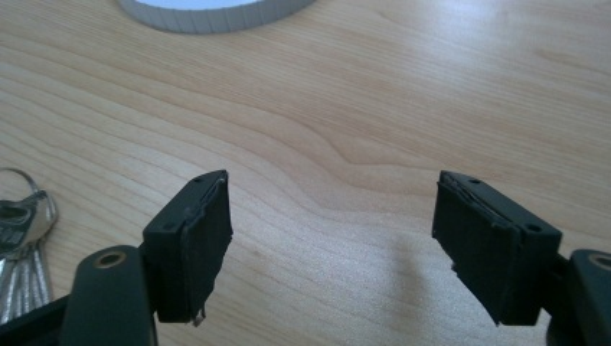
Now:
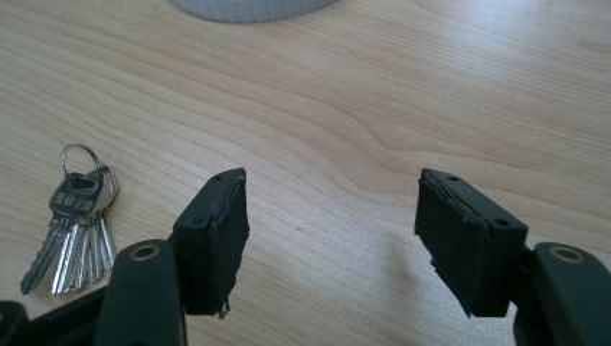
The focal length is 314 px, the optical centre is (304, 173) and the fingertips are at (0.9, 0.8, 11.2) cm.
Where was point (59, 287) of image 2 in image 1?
out of view
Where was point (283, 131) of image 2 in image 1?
[240, 148]
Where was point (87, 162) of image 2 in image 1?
[22, 186]
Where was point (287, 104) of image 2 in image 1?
[245, 118]
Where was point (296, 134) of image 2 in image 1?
[254, 150]
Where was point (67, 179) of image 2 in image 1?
out of view
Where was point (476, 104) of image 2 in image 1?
[438, 115]
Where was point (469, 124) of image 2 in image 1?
[431, 136]
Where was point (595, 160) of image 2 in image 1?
[554, 169]
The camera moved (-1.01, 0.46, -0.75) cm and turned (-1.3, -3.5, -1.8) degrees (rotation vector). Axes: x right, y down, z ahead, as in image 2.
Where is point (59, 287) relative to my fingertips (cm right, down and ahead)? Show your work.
In image 1: out of view, so can't triangulate
Depth: about 12.4 cm
Right of the camera: about -9.8 cm
Down from the camera: about 4.6 cm
From the fingertips = (right, down, depth) - fingertips = (-9.8, 4.6, 12.4) - (0.9, 0.8, 11.2) = (-10.7, 3.8, 1.2) cm
Between the fingers? no
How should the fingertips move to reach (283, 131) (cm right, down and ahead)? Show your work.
In image 1: (240, 148)
Lens distortion: small
With the camera's turn undone = (240, 148) rotated by (1.3, 3.5, 1.8) degrees = (261, 139)
Shift in x = 261 - 283 = -22 px
Pixels from centre = 261 - 304 = -43 px
Depth = (focal length * move right - pixels from centre * move ahead) / shift = (314 * (-1.01) - (-43) * (-0.75)) / (-22) = (-317.14 - 32.25) / (-22) = -349.39 / (-22) = 15.9 cm
Right of the camera = (x - centre x) * depth / focal length = (283 - 304) * 15.9 / 314 = -1.1 cm
Down from the camera = (y - centre y) * depth / focal length = (131 - 173) * 15.9 / 314 = -2.1 cm
From the fingertips = (right, down, depth) - fingertips = (-1.1, -2.1, 15.9) - (0.9, 0.8, 11.2) = (-2.0, -2.9, 4.7) cm
Between the fingers? no
